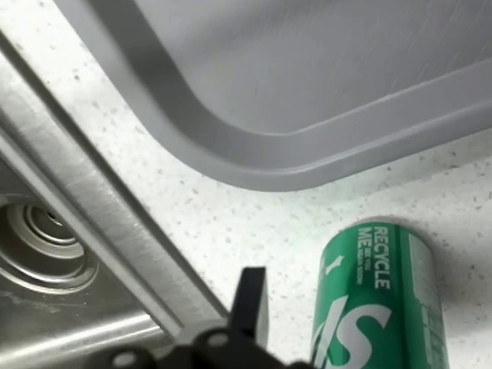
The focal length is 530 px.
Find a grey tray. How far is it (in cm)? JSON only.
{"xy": [297, 74], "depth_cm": 21.1}
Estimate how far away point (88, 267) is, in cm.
49.4
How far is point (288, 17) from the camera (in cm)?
19.7
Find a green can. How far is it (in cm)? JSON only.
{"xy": [378, 328], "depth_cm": 19.8}
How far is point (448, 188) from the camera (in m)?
0.241
